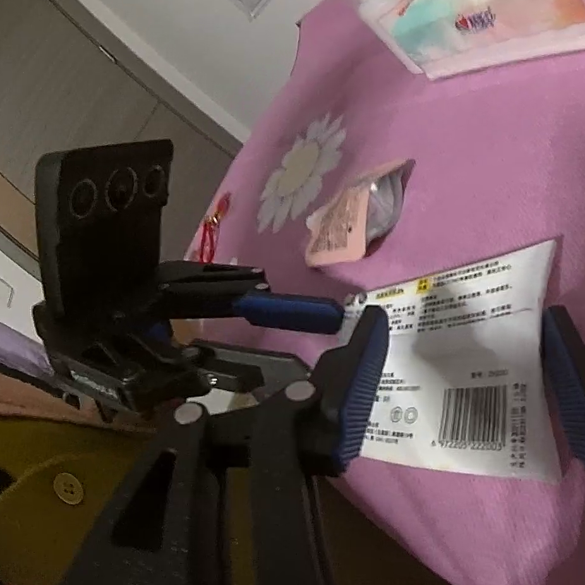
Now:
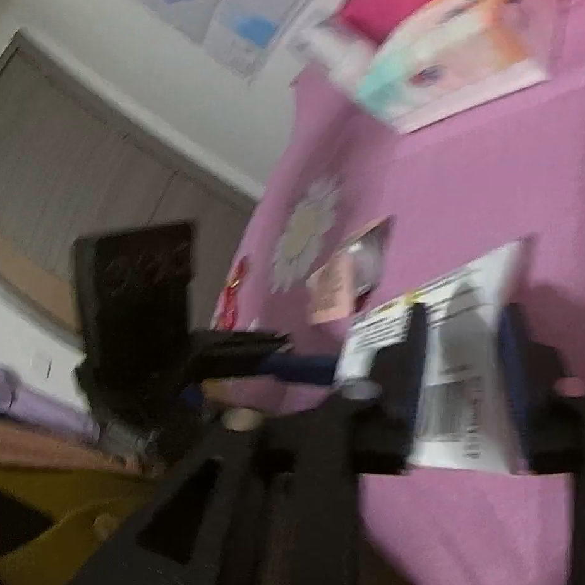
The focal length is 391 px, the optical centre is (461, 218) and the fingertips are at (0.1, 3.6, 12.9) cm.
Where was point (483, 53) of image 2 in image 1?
[542, 8]
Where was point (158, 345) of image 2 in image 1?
[124, 277]
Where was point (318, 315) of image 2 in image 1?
[319, 256]
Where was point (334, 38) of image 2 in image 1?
out of view
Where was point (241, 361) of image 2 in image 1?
[212, 301]
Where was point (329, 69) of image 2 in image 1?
[361, 1]
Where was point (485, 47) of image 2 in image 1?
[546, 2]
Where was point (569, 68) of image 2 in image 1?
out of view
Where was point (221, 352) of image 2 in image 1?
[191, 289]
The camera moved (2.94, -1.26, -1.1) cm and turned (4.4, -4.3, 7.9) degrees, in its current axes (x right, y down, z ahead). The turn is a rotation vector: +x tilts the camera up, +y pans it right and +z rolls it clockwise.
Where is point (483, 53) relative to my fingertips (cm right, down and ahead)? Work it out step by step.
Match in image 1: (542, 8)
Lens distortion: too large to triangulate
Estimated depth ≈ 18.9 cm
Right of the camera ≈ 1.1 cm
Down from the camera ≈ -8.5 cm
From the fingertips = (right, down, depth) − fingertips = (1.1, -8.5, 18.9) − (0.1, 3.6, 12.9) = (1.0, -12.1, 6.0) cm
Between the fingers? no
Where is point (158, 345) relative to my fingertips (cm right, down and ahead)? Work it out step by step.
Match in image 1: (124, 277)
Lens distortion: too large to triangulate
Estimated depth ≈ 16.3 cm
Right of the camera ≈ -17.3 cm
Down from the camera ≈ 7.2 cm
From the fingertips = (right, down, depth) − fingertips = (-17.3, 7.2, 16.3) − (0.1, 3.6, 12.9) = (-17.4, 3.6, 3.4) cm
Between the fingers? no
